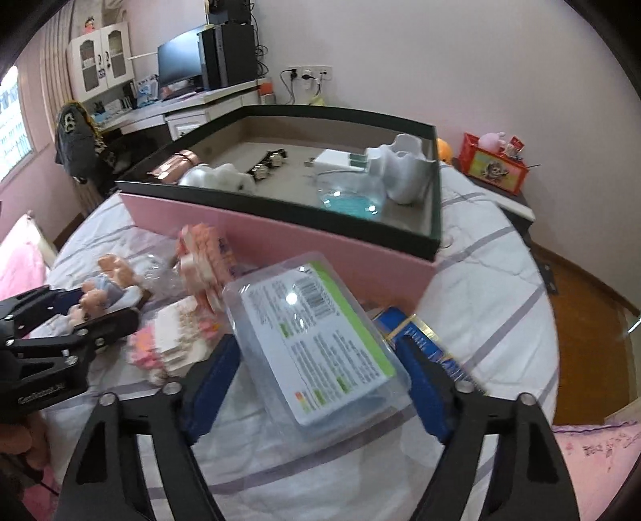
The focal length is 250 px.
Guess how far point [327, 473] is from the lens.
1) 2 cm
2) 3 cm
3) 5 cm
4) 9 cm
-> 4
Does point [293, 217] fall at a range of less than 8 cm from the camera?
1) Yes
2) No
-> 2
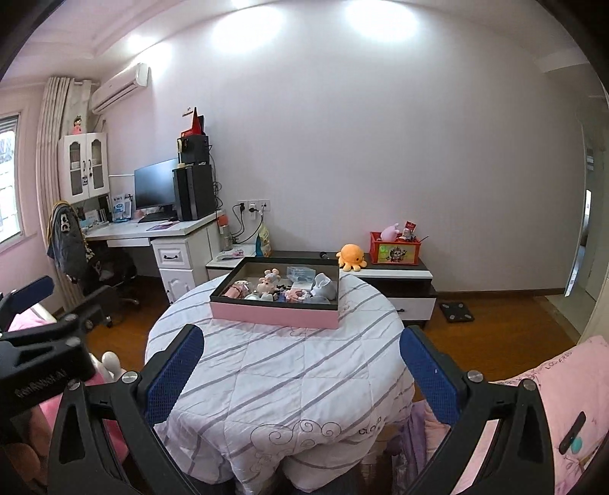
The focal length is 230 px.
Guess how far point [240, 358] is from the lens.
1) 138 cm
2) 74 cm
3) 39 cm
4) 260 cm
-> 3
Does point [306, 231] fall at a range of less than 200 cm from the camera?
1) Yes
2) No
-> 1
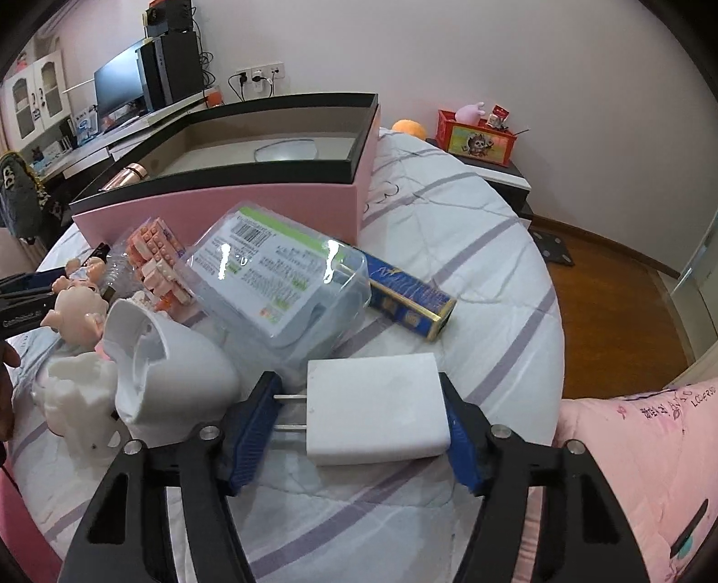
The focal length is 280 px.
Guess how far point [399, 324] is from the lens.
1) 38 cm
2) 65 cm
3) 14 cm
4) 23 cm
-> 3
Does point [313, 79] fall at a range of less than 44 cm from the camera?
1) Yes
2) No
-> 2
